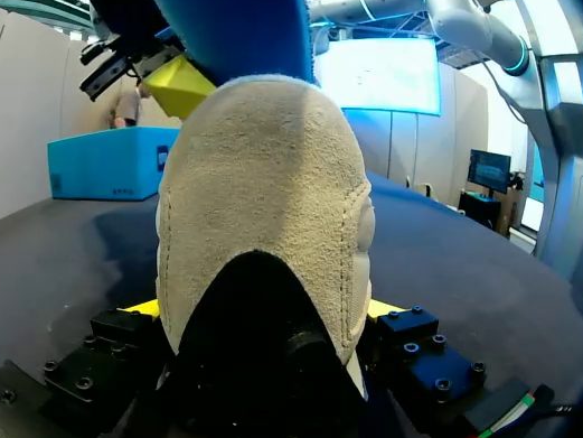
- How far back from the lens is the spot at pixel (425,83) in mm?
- I'd say 1398 millimeters.
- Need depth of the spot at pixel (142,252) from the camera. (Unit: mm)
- Approximately 205 millimeters.
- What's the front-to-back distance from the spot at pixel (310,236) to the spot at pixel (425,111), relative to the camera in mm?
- by 1397 millimeters
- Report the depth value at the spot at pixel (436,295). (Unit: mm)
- It's 168 millimeters away.
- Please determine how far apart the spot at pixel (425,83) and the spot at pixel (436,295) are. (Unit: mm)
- ~1894 millimeters
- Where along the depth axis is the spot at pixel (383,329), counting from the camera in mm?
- Approximately 82 millimeters.
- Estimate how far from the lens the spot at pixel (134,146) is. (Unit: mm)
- 340 millimeters.
